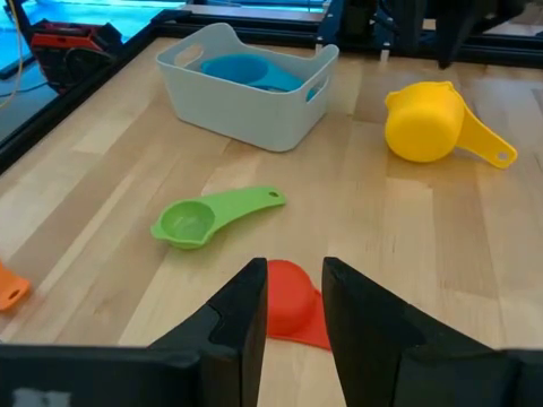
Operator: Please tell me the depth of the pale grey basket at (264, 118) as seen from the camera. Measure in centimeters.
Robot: Approximately 40 cm.
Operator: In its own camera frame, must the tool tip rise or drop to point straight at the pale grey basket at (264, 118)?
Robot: Looks like up.
